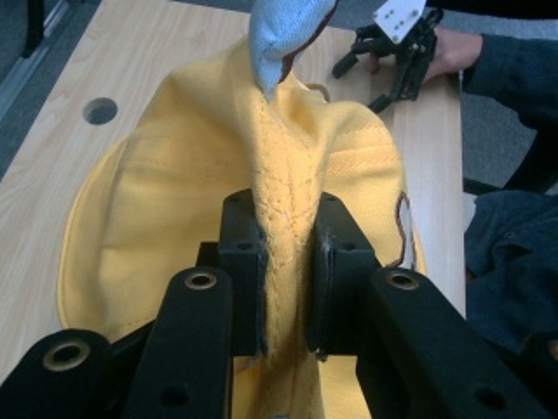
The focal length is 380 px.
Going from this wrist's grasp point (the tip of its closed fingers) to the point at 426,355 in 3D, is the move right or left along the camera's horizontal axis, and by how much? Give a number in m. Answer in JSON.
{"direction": "right", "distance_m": 0.022}

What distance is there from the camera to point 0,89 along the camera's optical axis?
4.257 feet

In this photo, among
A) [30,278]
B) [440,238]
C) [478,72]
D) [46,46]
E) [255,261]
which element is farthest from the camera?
[46,46]

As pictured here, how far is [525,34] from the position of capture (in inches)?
62.73

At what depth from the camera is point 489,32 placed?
158.2 centimetres

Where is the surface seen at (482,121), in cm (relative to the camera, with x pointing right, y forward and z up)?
(70.4, 138.4, 30.7)

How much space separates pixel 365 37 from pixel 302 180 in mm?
534

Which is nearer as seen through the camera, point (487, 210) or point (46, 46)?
point (487, 210)

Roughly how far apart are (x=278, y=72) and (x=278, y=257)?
0.154 feet

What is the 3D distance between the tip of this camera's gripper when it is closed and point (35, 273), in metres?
0.432

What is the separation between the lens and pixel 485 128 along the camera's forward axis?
4.489 ft

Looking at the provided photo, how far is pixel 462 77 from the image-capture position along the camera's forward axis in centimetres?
57.8

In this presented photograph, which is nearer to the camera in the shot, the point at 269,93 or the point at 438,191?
the point at 269,93

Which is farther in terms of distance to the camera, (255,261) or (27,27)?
(27,27)

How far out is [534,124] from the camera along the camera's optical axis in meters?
0.589

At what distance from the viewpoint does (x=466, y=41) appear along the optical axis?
1.773ft

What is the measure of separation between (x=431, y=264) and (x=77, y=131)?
1.654 ft

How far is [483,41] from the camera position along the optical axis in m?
0.544

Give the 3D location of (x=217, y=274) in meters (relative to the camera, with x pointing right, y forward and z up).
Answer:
(-0.013, 0.075, -0.013)

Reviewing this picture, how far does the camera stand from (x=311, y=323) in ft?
0.290

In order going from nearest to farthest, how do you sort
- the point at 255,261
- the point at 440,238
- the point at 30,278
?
the point at 255,261
the point at 30,278
the point at 440,238

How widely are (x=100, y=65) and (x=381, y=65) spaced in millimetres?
441

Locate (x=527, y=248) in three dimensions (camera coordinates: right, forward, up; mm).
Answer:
(308, 499, -49)

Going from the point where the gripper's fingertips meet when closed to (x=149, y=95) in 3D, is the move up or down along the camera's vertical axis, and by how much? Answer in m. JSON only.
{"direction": "up", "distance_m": 0.174}

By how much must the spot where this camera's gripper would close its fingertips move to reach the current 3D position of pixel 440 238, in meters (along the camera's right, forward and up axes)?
(0.201, 0.380, -0.034)

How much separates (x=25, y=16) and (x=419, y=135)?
1689 mm

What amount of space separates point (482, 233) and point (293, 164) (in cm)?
53.6
